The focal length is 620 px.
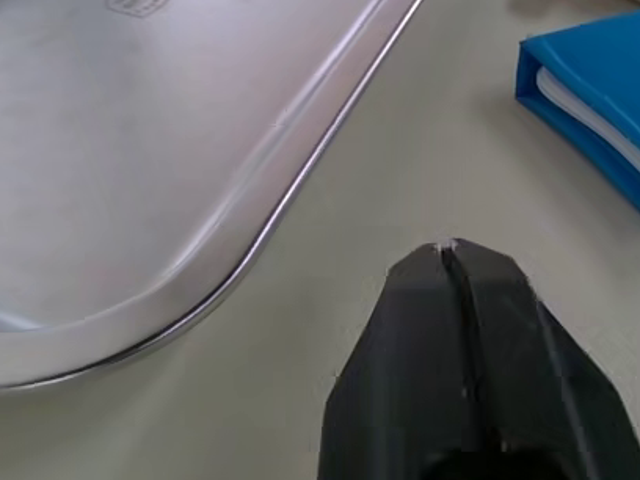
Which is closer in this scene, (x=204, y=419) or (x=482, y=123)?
(x=204, y=419)

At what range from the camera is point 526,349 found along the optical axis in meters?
0.065

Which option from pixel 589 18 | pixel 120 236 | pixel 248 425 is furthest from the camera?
pixel 589 18

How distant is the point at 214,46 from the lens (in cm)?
22.5

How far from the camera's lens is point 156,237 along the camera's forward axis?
162 mm

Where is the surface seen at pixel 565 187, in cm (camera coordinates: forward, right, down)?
(16.8, 7.0, -1.5)

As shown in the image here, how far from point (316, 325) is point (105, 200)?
2.94 inches

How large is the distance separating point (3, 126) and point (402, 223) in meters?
0.131

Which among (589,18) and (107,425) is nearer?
(107,425)

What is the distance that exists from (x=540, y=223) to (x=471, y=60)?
77 mm

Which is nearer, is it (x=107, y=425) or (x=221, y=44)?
(x=107, y=425)

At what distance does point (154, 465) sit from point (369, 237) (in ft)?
0.230

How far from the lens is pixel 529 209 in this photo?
16.4 cm

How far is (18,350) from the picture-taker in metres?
0.122

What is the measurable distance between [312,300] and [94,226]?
65 mm

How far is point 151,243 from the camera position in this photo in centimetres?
16.1

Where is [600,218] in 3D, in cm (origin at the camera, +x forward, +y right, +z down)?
(16.0, 7.6, -0.6)

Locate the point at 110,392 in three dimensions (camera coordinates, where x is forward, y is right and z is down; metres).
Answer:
(0.130, -0.042, 0.030)

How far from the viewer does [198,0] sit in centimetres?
25.0

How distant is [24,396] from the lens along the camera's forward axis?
12.8 centimetres

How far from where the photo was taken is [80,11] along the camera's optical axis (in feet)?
0.818

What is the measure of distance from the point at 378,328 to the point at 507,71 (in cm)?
16.1

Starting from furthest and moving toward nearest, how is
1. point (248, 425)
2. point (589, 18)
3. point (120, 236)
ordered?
1. point (589, 18)
2. point (120, 236)
3. point (248, 425)
